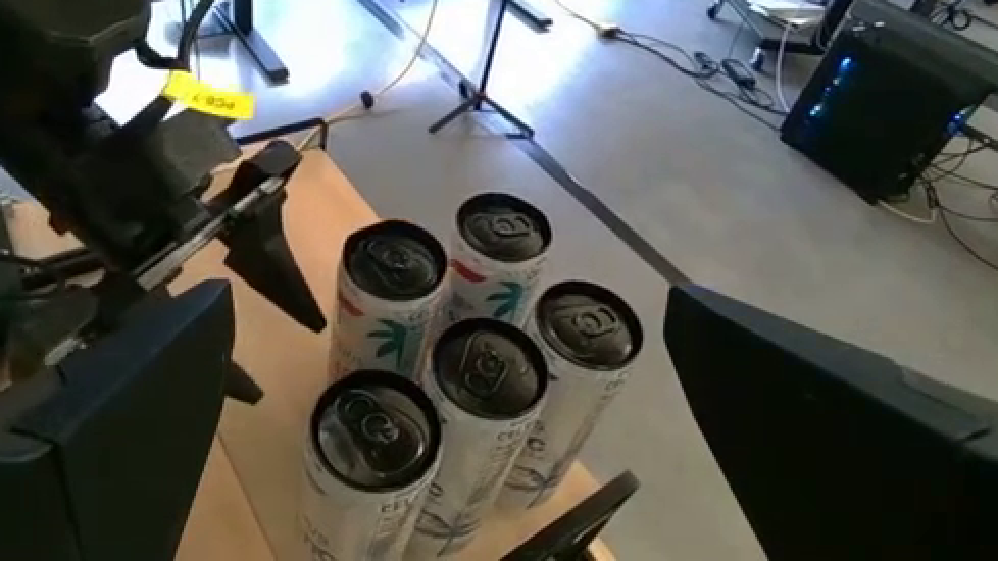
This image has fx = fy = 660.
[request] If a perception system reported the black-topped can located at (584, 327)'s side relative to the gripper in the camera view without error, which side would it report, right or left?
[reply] Right.
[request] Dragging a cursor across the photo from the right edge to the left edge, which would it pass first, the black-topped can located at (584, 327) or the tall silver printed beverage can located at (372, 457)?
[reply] The black-topped can.
